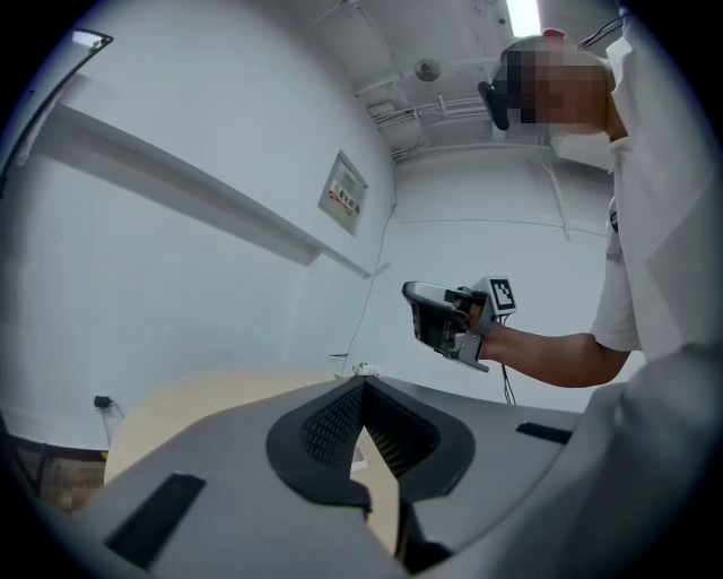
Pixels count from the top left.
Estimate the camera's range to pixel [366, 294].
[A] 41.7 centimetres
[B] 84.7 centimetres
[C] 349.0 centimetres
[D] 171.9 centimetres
D
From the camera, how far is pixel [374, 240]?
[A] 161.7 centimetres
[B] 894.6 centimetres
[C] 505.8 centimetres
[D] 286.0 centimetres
A
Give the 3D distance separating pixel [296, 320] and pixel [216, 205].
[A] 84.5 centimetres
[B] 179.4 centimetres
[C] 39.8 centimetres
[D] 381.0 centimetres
A
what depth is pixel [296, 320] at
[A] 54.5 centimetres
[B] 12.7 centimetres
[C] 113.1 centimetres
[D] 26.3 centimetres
C
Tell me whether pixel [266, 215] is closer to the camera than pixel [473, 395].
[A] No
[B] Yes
B
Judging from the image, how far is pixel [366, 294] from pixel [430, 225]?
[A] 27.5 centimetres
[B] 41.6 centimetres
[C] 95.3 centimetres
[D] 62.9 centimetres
C
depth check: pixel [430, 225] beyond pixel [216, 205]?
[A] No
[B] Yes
B
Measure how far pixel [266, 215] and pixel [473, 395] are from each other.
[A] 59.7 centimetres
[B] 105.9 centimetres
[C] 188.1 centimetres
C
